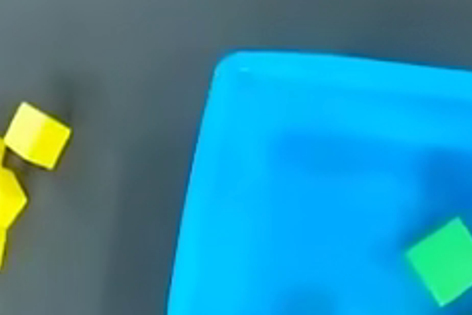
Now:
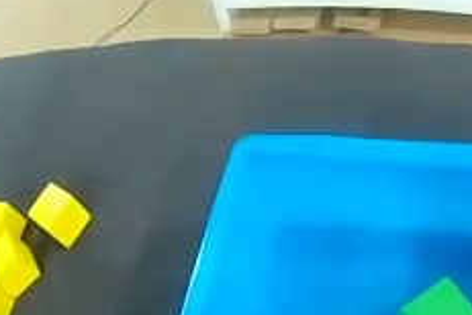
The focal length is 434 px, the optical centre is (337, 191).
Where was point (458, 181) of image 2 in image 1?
out of view
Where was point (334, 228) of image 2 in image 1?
[335, 144]
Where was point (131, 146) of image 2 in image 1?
[107, 46]
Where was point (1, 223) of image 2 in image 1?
out of view
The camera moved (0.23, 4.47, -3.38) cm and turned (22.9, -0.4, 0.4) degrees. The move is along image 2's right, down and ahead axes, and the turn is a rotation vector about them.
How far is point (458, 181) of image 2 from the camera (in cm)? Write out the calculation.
Same point in image 1: out of view, so can't triangulate
Depth: about 20.8 cm
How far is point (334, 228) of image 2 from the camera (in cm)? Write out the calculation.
Same point in image 1: (335, 144)
Lens distortion: small
With the camera's turn undone = (335, 144) rotated by (-22.9, 0.4, -0.4) degrees = (338, 321)
Shift in y = 321 - 228 = 93 px
Pixels from centre = 321 - 191 = 130 px
Depth = (focal length * move down - pixels from centre * move ahead) / shift = (434 * 4.47 - 130 * (-3.38)) / 93 = (1939.98 - (-439.4)) / 93 = 2379.38 / 93 = 25.6 cm
